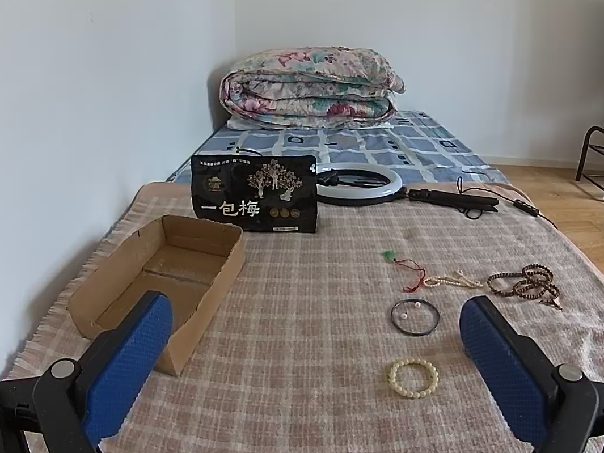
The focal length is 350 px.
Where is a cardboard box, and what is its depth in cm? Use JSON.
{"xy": [190, 259], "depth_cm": 55.8}
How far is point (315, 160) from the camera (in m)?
0.621
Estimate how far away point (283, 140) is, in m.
1.275
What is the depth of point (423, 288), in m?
0.507
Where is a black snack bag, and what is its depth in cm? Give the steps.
Pixel: (256, 193)
Opposite edges: (191, 192), (316, 194)
Size in the image = √((316 - 191)² + (194 - 192)²) = 125 px
Real size ≈ 23.8 cm
Distance = focal length × real size / size in the image = 350 × 23.8 / 125 = 66.6 cm
